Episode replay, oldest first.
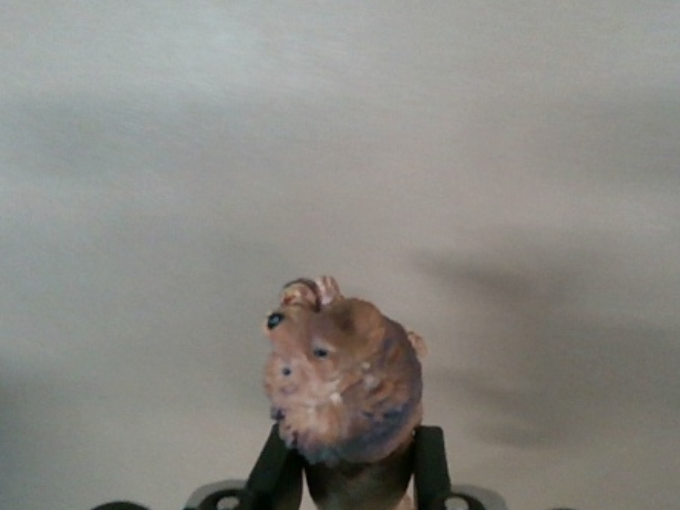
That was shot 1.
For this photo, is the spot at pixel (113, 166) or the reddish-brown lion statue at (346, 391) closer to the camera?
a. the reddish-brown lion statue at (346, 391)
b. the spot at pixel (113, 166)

a

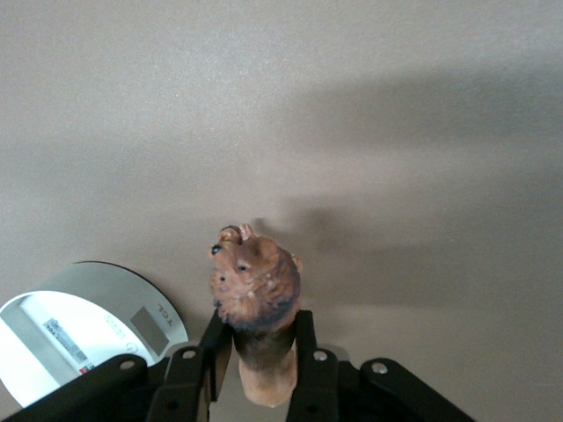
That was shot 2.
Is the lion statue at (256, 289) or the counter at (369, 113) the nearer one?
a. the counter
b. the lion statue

b

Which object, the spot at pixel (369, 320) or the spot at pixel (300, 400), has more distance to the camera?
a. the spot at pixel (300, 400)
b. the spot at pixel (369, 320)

b

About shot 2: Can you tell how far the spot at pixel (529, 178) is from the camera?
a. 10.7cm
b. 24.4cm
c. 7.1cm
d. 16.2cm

d

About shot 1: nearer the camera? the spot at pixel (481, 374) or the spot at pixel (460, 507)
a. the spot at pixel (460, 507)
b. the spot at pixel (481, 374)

a

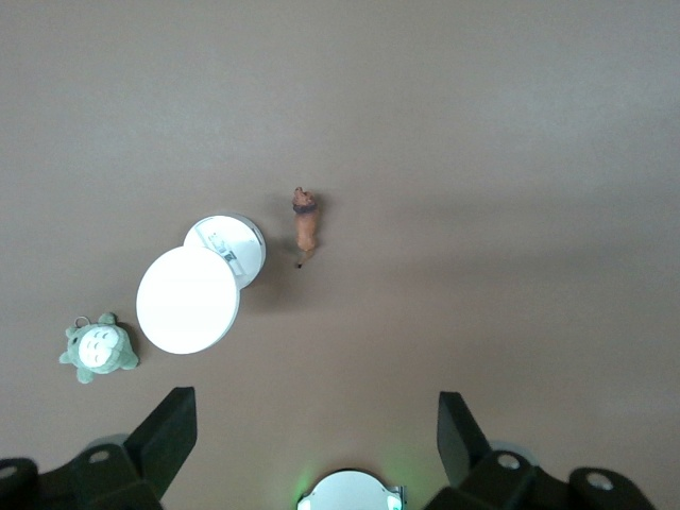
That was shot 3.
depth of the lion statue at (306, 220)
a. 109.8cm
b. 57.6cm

b

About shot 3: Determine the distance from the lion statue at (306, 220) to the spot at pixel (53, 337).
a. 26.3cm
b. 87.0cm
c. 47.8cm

c

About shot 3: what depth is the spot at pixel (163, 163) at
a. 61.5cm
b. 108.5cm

a

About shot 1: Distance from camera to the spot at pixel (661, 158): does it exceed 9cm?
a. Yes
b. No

a

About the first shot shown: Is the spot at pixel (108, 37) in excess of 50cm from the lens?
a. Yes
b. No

b

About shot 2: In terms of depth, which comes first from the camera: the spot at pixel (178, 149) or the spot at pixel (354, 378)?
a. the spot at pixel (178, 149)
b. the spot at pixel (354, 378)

b

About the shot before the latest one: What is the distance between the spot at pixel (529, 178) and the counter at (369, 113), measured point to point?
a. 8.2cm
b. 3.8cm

a

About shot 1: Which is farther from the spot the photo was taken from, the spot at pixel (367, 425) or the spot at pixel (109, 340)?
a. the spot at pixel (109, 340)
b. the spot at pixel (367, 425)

a

